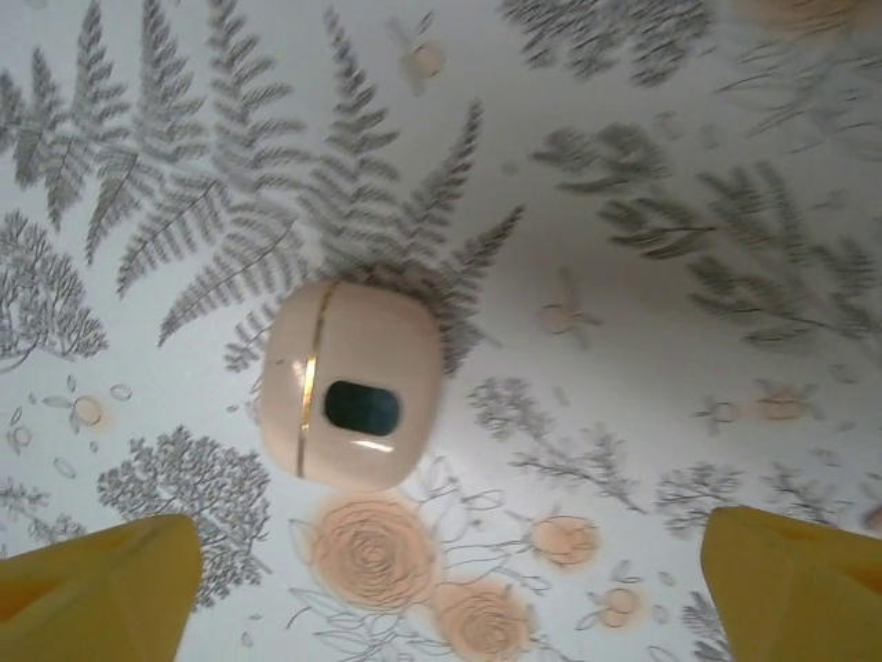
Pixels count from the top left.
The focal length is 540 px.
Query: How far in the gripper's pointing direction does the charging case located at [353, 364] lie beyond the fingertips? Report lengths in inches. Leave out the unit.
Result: 1.8
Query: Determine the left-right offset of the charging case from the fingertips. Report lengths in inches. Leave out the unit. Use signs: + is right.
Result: -0.9
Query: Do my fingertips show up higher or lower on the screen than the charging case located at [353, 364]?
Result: lower
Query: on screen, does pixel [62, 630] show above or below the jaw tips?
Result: below
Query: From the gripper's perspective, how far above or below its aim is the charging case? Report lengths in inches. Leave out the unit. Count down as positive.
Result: -0.4
